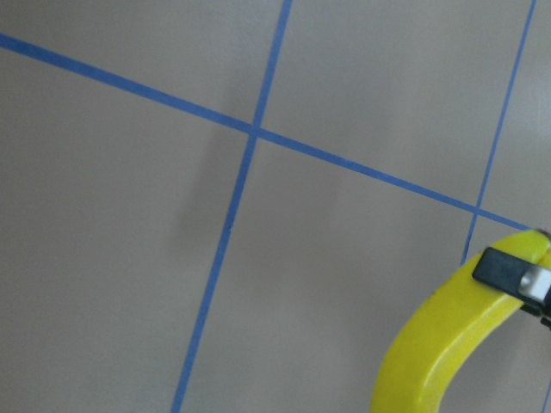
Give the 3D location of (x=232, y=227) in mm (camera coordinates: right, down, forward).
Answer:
(-43, 20, 404)

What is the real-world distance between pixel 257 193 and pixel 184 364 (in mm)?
187

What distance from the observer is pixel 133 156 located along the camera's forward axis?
348 millimetres

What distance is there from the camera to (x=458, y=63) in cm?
53.7

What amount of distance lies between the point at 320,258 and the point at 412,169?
0.581 feet

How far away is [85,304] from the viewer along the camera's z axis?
1.130 feet

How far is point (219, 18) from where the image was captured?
1.210 ft

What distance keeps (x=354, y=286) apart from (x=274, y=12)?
32.6cm

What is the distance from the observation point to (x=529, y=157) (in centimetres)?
65.2

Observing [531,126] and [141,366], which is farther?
[531,126]

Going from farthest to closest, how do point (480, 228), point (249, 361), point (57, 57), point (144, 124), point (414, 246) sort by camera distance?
1. point (480, 228)
2. point (414, 246)
3. point (249, 361)
4. point (144, 124)
5. point (57, 57)

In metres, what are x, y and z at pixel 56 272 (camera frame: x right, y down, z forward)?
(-0.181, 0.053, 0.330)

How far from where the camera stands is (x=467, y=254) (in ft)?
1.989

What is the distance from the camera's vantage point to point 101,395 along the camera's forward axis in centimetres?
36.1

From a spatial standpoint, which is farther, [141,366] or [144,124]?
[141,366]

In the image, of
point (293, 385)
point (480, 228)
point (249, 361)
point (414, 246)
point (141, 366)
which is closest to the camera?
point (141, 366)

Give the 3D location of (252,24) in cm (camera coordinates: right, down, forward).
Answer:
(-2.2, -17.7, 38.6)

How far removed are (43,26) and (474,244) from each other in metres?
0.606

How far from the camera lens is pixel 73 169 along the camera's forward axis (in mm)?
326

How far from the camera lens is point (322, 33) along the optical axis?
1.398 feet

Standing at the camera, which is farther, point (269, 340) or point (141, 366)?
point (269, 340)

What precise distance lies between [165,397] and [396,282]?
0.318 meters

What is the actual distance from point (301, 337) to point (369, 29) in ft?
1.196
